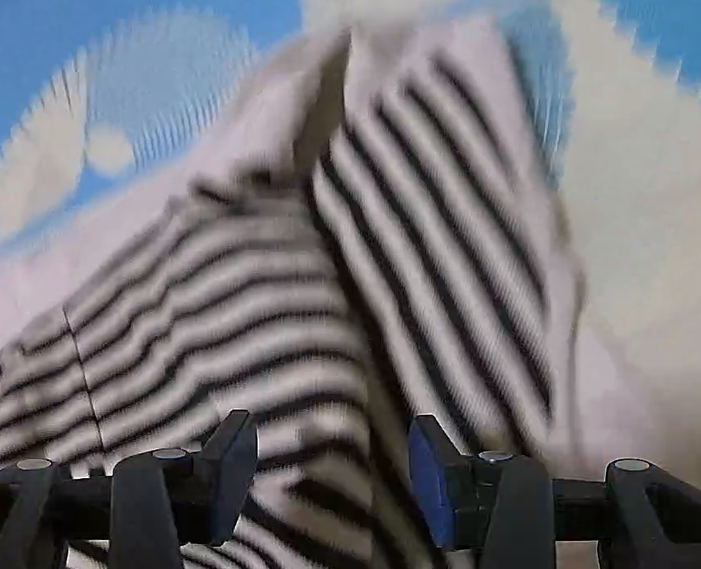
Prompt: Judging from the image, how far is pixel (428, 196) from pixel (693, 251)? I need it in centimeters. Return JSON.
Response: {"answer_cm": 10.3}

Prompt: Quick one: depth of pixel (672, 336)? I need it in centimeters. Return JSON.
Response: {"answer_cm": 19.9}

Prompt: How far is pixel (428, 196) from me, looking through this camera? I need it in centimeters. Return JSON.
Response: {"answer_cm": 22.9}

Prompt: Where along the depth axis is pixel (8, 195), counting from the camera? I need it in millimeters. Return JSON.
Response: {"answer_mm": 403}

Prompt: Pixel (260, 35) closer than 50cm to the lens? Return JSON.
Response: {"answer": true}

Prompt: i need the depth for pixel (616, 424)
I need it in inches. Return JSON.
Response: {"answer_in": 7.8}

